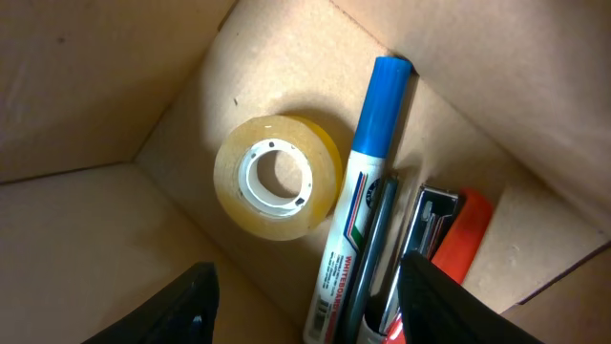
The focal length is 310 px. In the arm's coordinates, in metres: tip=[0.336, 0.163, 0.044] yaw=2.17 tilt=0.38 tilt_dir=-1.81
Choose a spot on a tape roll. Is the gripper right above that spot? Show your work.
Tape roll: pixel (279, 218)
Going straight down, the gripper lands at: (328, 237)
Error right in the picture ≈ -0.022 m
Error up in the picture ≈ 0.007 m
Picture right, in the arm's axes = (cos(yaw), sin(yaw)) = (cos(2.17), sin(2.17)) = (-0.564, 0.826)
Picture up, in the arm's axes = (-sin(yaw), cos(yaw)) = (-0.826, -0.564)
Move = error right · picture right + error up · picture up = -0.022 · (-0.564, 0.826) + 0.007 · (-0.826, -0.564) = (0.007, -0.022) m
Goal = tip + move = (0.336, 0.163) + (0.007, -0.022) = (0.343, 0.141) m
Length of the move = √(0.007² + (-0.022)²) = 0.023 m
Lined up (within 0.02 m)? 0.023 ≥ 0.02, so no
